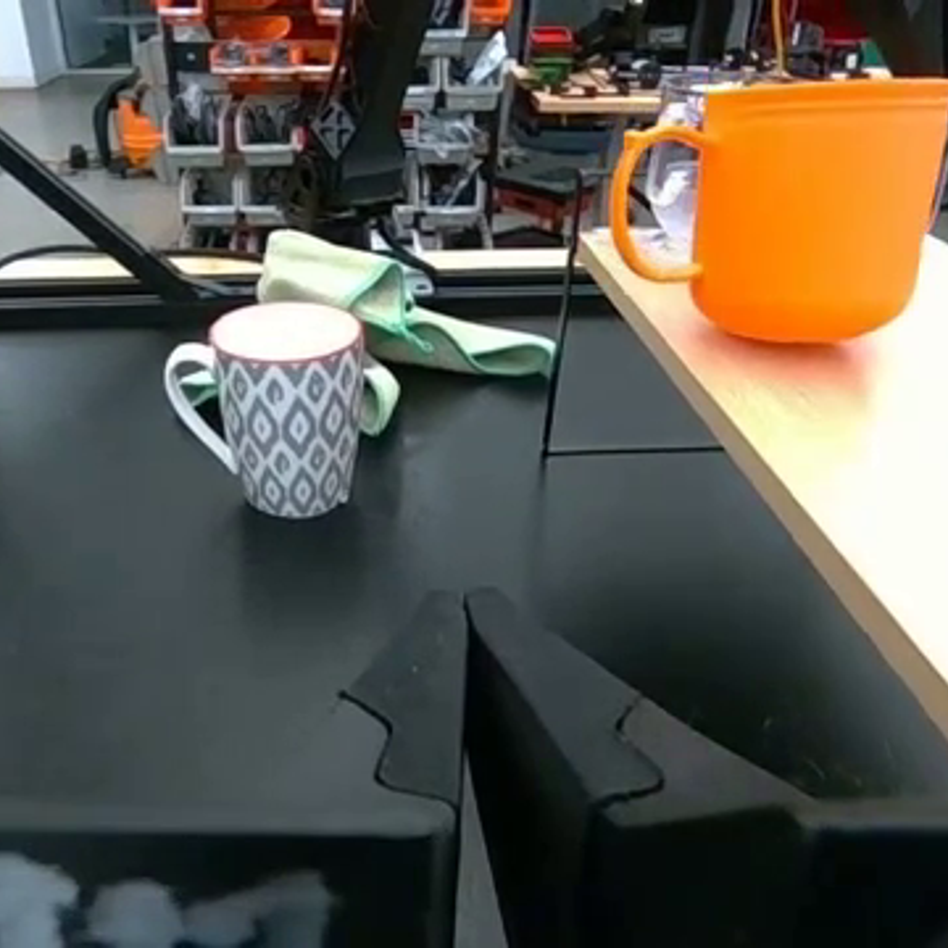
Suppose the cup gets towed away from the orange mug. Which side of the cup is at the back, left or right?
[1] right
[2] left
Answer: [1]
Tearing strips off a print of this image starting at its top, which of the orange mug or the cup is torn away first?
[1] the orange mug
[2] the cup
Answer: [1]
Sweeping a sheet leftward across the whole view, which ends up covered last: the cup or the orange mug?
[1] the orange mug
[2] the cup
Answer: [2]
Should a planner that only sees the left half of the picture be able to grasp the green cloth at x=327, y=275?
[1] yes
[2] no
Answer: [1]
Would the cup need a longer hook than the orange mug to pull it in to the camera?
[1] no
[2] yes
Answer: [2]
